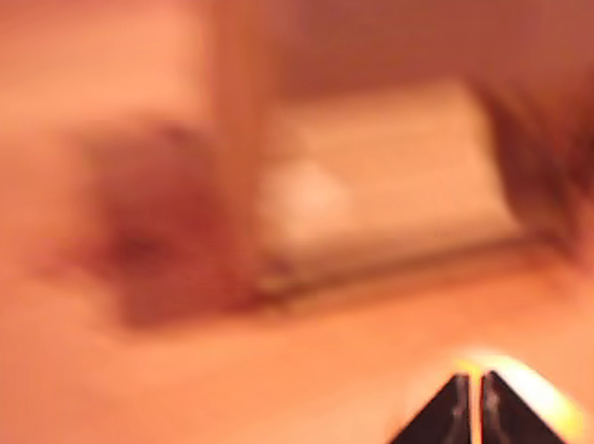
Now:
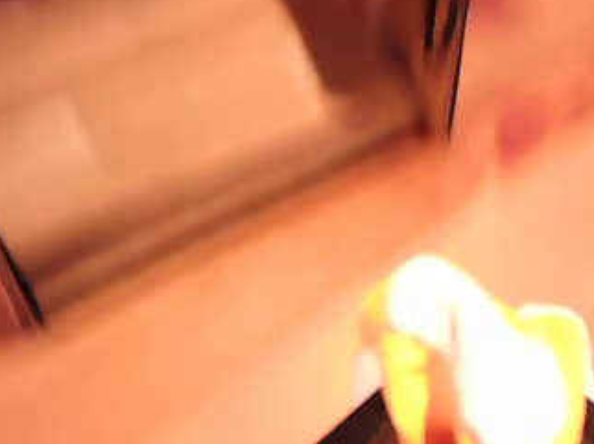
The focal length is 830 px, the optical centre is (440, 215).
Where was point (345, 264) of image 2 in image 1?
[492, 321]
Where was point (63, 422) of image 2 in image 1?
[276, 378]
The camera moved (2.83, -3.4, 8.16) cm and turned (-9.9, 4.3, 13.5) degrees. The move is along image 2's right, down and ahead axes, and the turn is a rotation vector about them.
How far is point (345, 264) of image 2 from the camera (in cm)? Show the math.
Same point in image 1: (492, 321)
Lens distortion: small
Corrected for the turn = (492, 321) rotated by (9.9, -4.3, -13.5) degrees = (436, 171)
Disparity in y = 171 - 264 = -93 px
Pixels from centre = 171 - 215 = -44 px
Depth = (focal length * move down - pixels from centre * move ahead) / disparity = (830 * (-3.4) - (-44) * 8.16) / (-93) = (-2822 - (-359.04)) / (-93) = -2462.96 / (-93) = 26.5 cm
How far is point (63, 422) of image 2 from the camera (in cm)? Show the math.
Same point in image 1: (276, 378)
Lens distortion: small
Corrected for the turn = (276, 378) rotated by (9.9, -4.3, -13.5) degrees = (241, 276)
Disparity in x = 241 - 63 = 178 px
Pixels from centre = 241 - 440 = -199 px
Depth = (focal length * move right - pixels from centre * move ahead) / disparity = (830 * 2.83 - (-199) * 8.16) / 178 = (2348.9 - (-1623.84)) / 178 = 3972.74 / 178 = 22.3 cm
